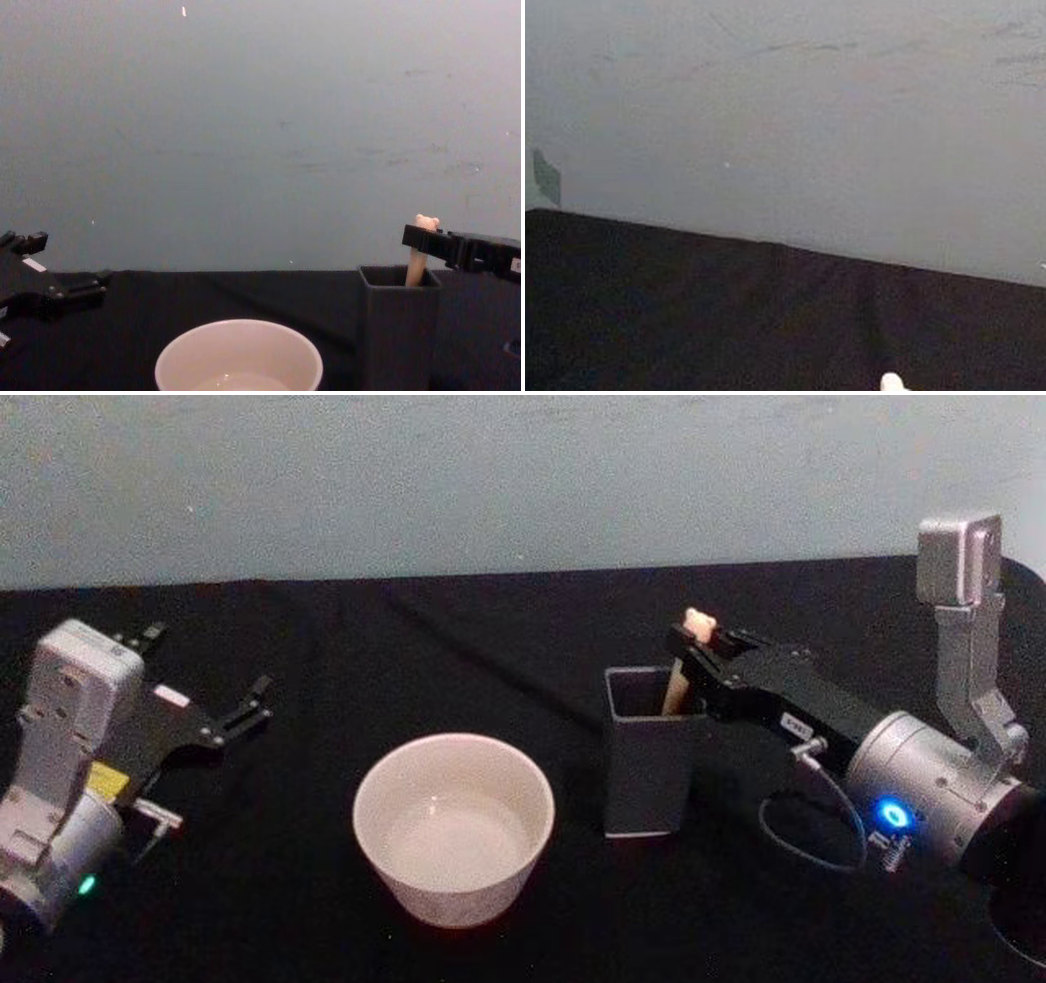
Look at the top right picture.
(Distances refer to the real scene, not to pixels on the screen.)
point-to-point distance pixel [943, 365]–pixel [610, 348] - 27.6 centimeters.
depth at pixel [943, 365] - 41.4 centimeters.
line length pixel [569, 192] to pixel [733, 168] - 30.7 centimeters.
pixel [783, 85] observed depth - 53.1 centimeters.
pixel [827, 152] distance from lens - 53.8 centimeters.
